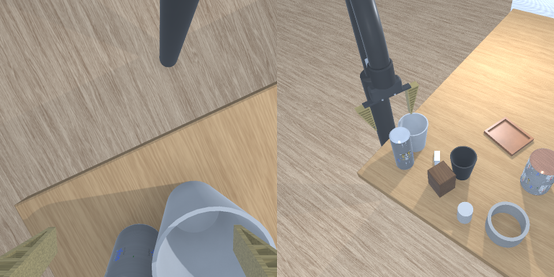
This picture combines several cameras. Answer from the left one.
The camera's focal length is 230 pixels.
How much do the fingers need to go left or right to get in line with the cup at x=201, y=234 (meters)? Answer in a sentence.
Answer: Laterally, the cup at x=201, y=234 lies away from the gripper tips by 0.05 m to the right.
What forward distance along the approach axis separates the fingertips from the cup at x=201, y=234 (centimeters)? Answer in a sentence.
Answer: To be level with the cup at x=201, y=234, the gripper must still advance 10 cm.
